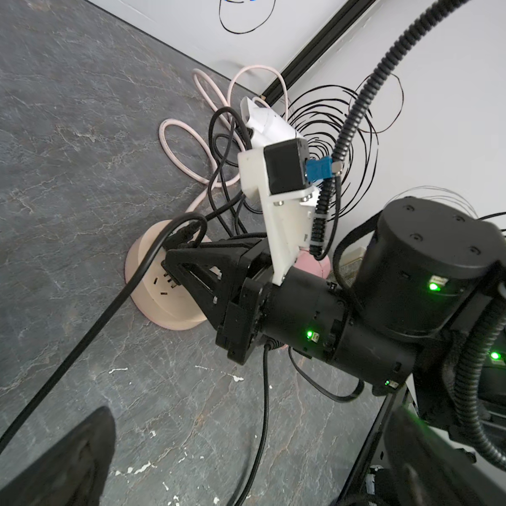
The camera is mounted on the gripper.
Q1. Which direction, left or right as seen in the image, should the ribbed black hose at pixel 498,315 be nudged to get it farther from the blue connector at pixel 318,167?
A1. right

Q2. Is it wrong to say that the blue connector at pixel 318,167 sits right of the ribbed black hose at pixel 498,315 from the camera's point of view?
A2. yes

